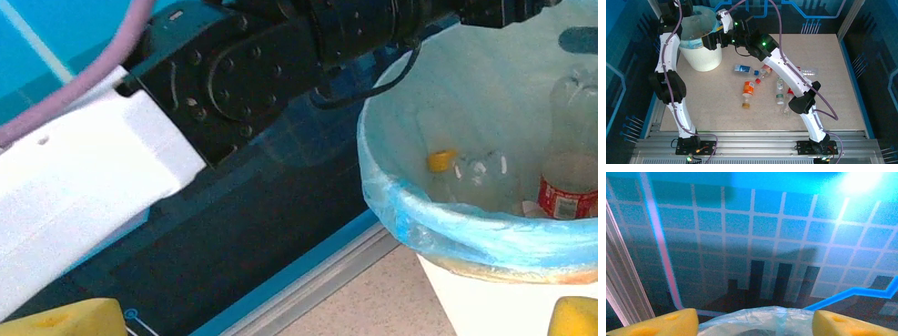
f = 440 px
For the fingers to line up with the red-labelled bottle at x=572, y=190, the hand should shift 9.7 in right.
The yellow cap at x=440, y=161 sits 14.3 in from the gripper's fingertips.
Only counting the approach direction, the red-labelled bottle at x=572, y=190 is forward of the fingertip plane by 12.4 in.
